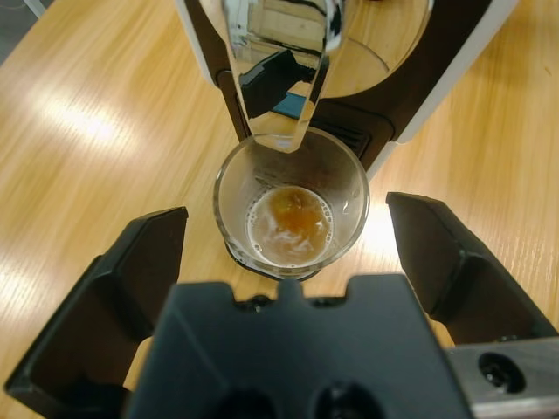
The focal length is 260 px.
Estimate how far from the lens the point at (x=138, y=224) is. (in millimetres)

Roughly 89 mm.

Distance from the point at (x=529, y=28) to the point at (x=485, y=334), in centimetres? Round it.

About 41 cm.

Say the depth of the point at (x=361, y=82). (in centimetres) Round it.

It's about 8 cm away.

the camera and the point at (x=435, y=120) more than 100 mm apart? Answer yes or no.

yes

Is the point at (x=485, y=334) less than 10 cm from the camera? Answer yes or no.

yes

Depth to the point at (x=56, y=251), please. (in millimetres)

Maybe 220 mm.

